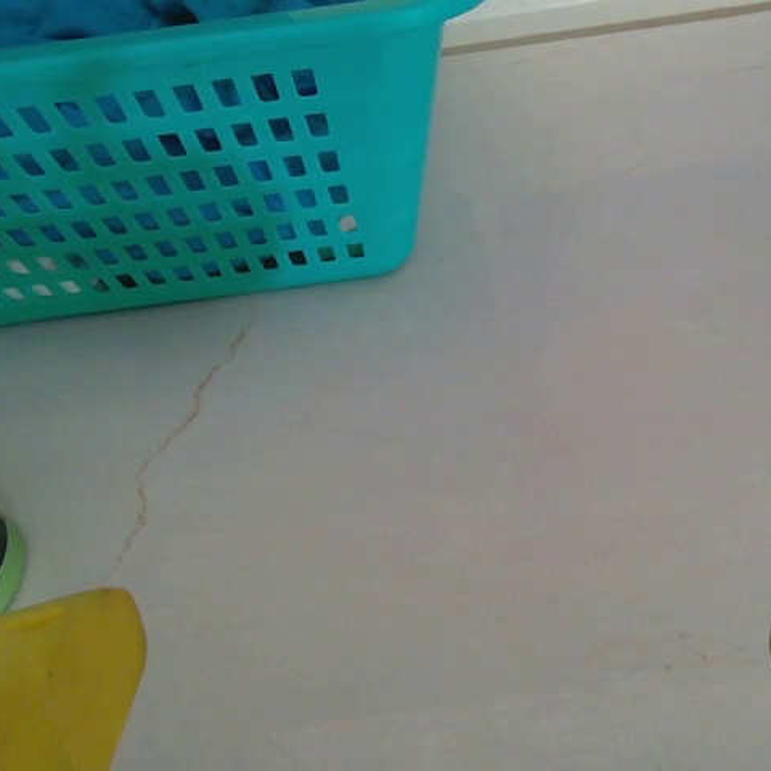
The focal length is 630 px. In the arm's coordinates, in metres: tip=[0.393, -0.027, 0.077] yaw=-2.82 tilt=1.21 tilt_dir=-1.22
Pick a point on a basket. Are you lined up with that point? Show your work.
Basket: at (238, 156)
Going straight down, the gripper lands at: (477, 735)
Gap right in the picture ≈ -0.060 m
Gap up in the picture ≈ 0.132 m
Picture right, in the arm's axes = (cos(yaw), sin(yaw)) = (cos(-2.82), sin(-2.82)) = (-0.949, -0.316)
Picture up, in the arm's axes = (-sin(yaw), cos(yaw)) = (0.316, -0.949)
Move = gap right · picture right + gap up · picture up = -0.060 · (-0.949, -0.316) + 0.132 · (0.316, -0.949) = (0.099, -0.106) m
Goal = tip + move = (0.393, -0.027) + (0.099, -0.106) = (0.492, -0.133) m
Distance to move = √(0.099² + (-0.106)²) = 0.145 m
Lined up (within 0.02 m)? 0.145 ≥ 0.02, so no
